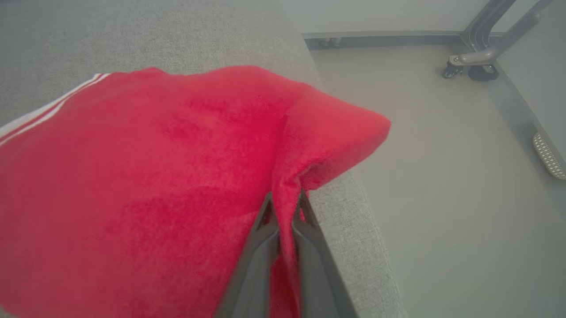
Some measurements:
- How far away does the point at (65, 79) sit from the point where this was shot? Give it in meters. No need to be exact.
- 0.19 m or so.
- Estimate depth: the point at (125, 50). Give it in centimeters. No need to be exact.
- That's 22 cm.
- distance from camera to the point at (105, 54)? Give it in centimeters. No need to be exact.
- That's 21 cm.
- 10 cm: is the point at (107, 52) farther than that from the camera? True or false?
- true
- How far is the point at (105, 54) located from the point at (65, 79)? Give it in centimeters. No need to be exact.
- It's about 4 cm.
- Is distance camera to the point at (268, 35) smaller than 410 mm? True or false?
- true
